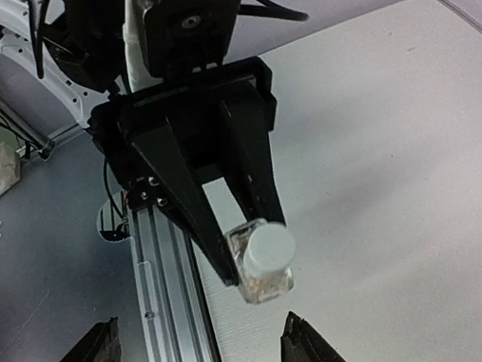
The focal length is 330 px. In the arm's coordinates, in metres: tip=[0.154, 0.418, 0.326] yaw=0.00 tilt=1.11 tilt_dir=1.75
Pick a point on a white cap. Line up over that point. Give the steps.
White cap: at (271, 247)
Spot straight below the gripper: (294, 357)
Error right in the image ≈ 0.020 m (measured parallel to the ground, though from here the point appears left of the landing spot)
Error up in the image ≈ 0.033 m
Image right, in the arm's axes = (cos(yaw), sin(yaw)) = (cos(0.00), sin(0.00)) = (1.000, 0.000)
Image up, in the arm's axes = (-sin(yaw), cos(yaw)) = (0.000, 1.000)
Move = error right × image right + error up × image up = 0.020 × (1.000, 0.000) + 0.033 × (0.000, 1.000) = (0.020, 0.033) m
Goal = tip + move = (0.154, 0.418) + (0.020, 0.033) = (0.174, 0.451) m
Distance to move = √(0.020² + 0.033²) = 0.039 m
Already lined up (within 0.02 m)? 0.039 ≥ 0.02, so no
